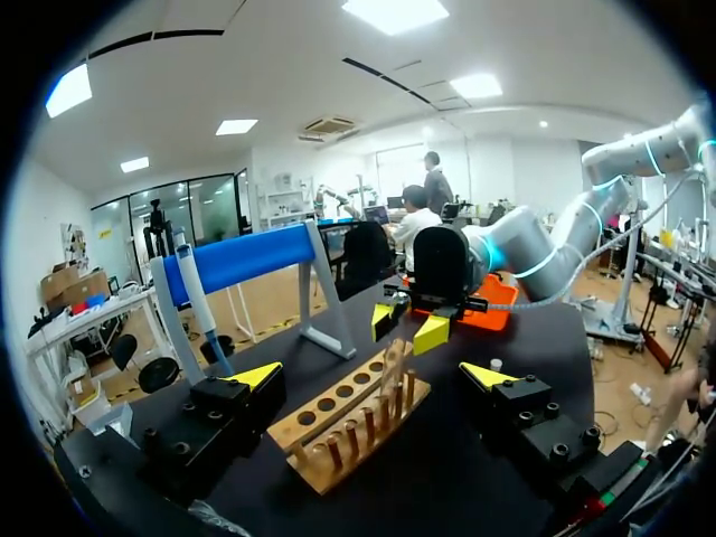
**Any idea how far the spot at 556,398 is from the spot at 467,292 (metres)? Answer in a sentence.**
The distance from the spot at 556,398 to the spot at 467,292 is 0.266m.

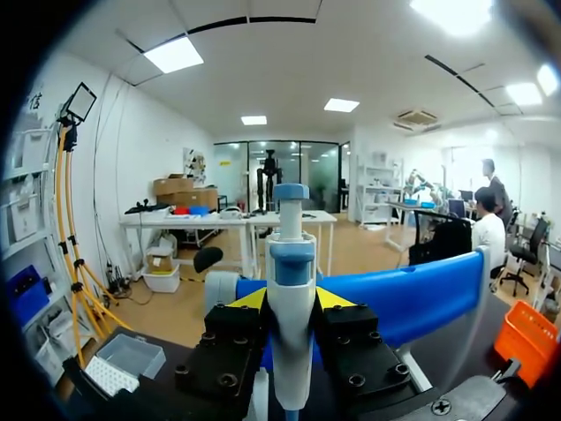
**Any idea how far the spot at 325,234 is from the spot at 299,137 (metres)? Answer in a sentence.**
The distance from the spot at 325,234 to the spot at 299,137 is 3.428m.

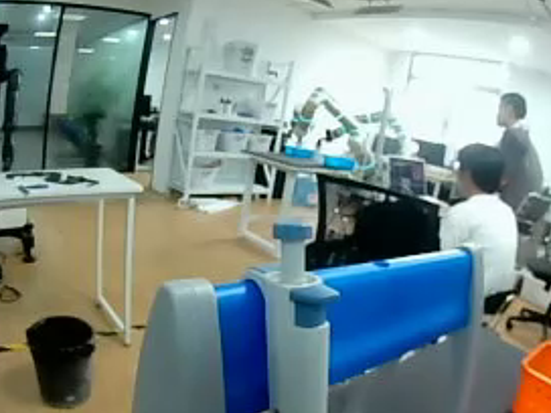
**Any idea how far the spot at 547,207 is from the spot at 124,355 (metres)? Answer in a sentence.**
The distance from the spot at 547,207 to the spot at 124,355 is 2.485m.

